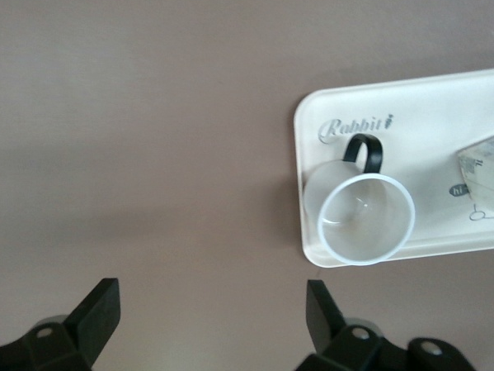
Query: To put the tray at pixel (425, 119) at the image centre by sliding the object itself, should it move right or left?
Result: Left.
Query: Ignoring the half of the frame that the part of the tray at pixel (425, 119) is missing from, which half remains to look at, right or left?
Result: Right.
